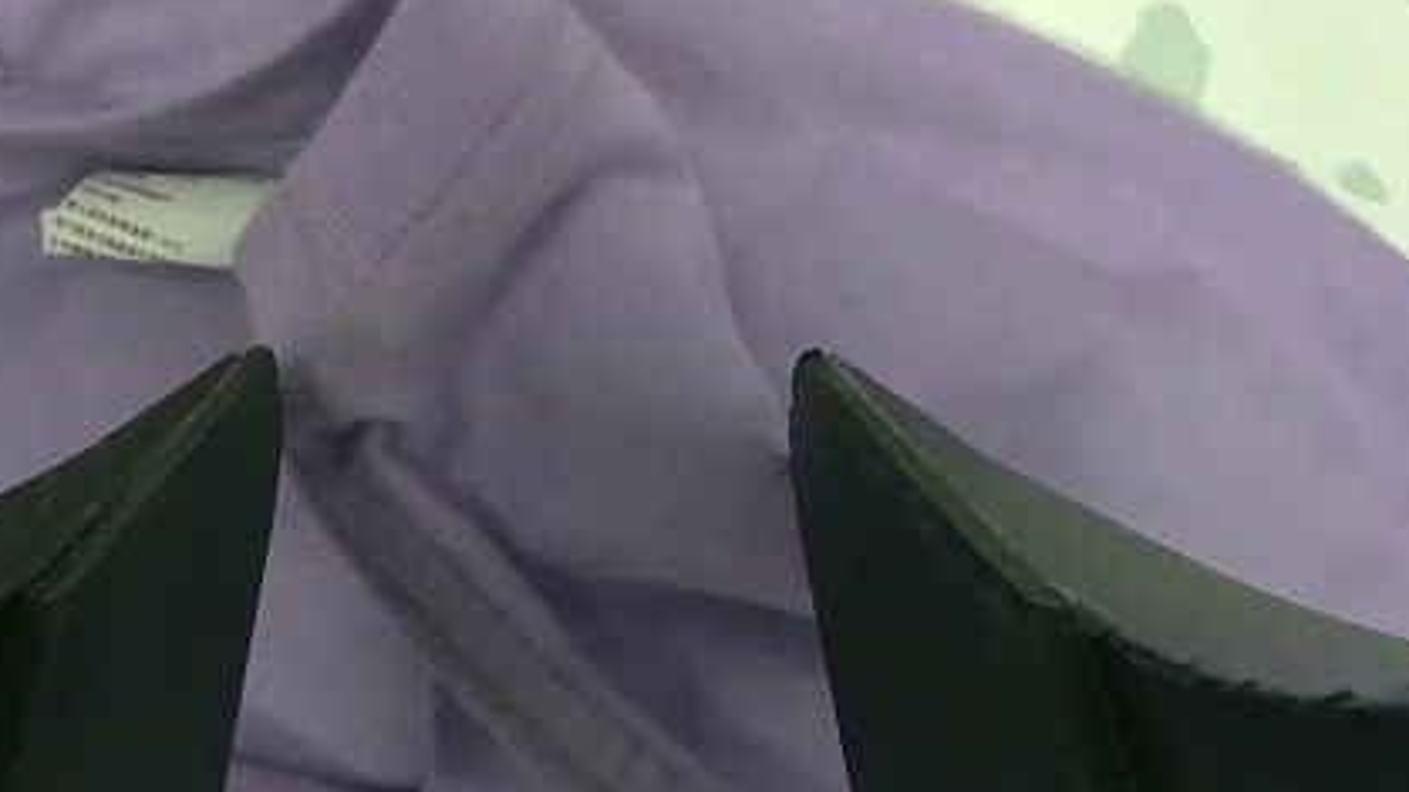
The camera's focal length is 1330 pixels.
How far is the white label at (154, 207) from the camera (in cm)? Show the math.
Physical size ≈ 1.2 cm
Endpoints: (152, 264), (156, 174)
Size in the image = √((156 - 152)² + (264 - 174)²) = 90 px
Distance from the camera = focal length × physical size / size in the image = 1330 × 1.2 / 90 = 17.7 cm
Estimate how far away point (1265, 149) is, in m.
0.204
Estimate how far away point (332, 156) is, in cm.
15.8
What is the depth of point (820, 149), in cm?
19.1
